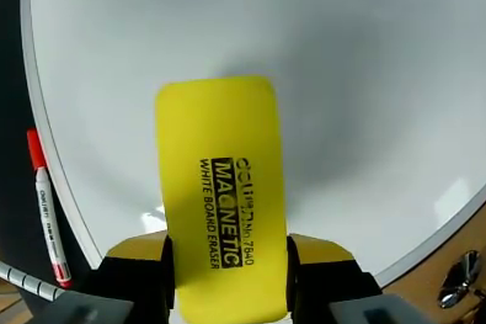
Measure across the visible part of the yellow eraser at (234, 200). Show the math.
Actual span ≈ 4.6 cm
Edges: (164, 205), (283, 198)
Span in pixels = √((283 - 164)² + (205 - 198)²) = 119 px
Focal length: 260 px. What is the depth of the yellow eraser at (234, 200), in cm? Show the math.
Depth = focal length · actual span / span in pixels = 260 · 4.6 / 119 = 10.1 cm
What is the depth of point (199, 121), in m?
0.099
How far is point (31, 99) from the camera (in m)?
0.194
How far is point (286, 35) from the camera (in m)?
0.183
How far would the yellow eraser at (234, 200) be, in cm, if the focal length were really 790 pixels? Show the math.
Depth = focal length · actual span / span in pixels = 790 · 4.6 / 119 = 30.5 cm
